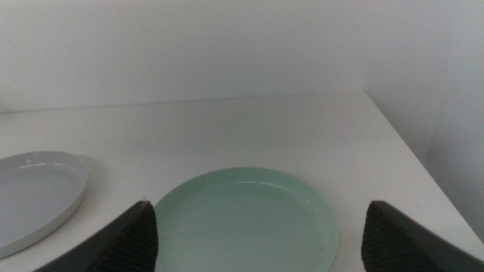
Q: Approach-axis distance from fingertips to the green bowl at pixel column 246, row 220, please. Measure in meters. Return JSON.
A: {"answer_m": 0.209}
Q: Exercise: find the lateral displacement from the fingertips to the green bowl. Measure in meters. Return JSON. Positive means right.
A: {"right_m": -0.003}
